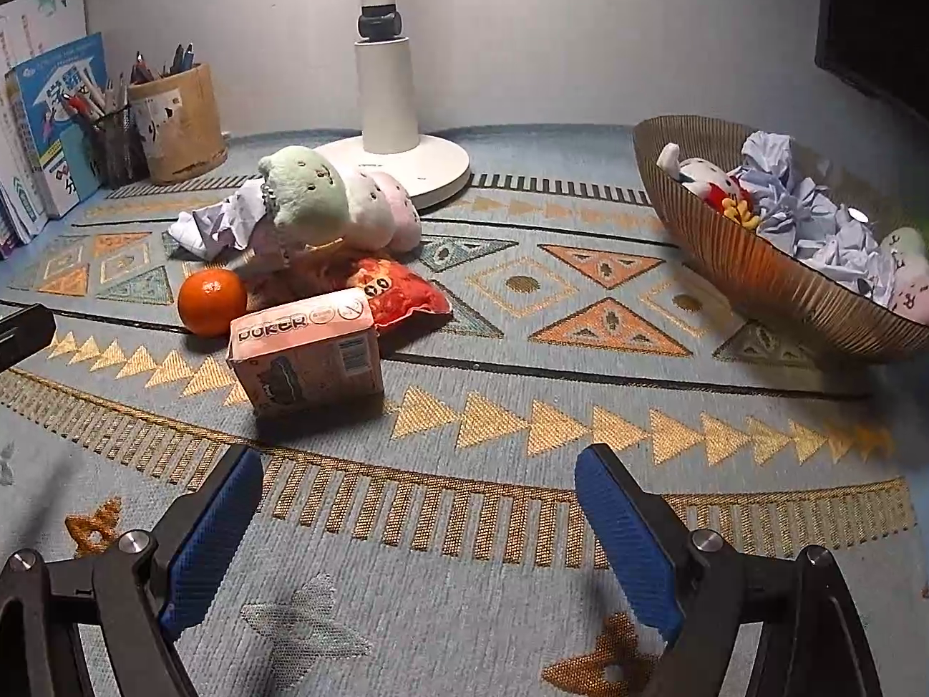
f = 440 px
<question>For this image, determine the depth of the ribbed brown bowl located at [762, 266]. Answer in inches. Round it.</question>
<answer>About 6 in</answer>
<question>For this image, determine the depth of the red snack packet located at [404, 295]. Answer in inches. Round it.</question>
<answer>About 8 in</answer>
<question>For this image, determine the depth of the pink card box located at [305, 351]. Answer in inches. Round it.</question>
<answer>About 6 in</answer>
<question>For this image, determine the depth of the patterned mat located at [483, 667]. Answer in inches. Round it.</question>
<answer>About 4 in</answer>
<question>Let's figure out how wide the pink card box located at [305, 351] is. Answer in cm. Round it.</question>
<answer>About 6 cm</answer>
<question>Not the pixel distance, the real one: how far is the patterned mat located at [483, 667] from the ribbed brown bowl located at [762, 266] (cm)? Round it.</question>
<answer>About 19 cm</answer>
